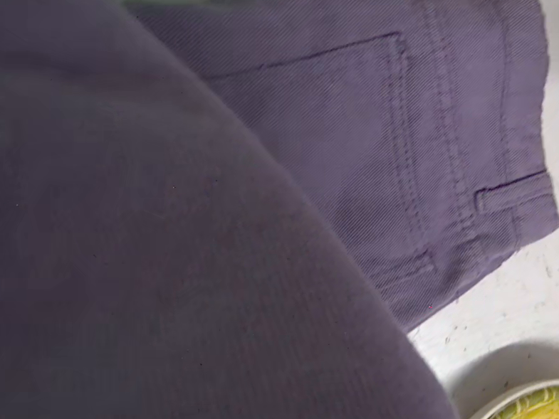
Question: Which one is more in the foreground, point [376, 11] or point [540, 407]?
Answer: Point [376, 11].

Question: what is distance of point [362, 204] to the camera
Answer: Around 26.8 centimeters.

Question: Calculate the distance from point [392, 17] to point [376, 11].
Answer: Around 0.9 centimeters.

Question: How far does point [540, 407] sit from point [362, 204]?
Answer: Around 18.1 centimeters.

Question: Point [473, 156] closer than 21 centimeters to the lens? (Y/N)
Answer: N.

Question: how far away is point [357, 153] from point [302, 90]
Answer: Around 4.2 centimeters.

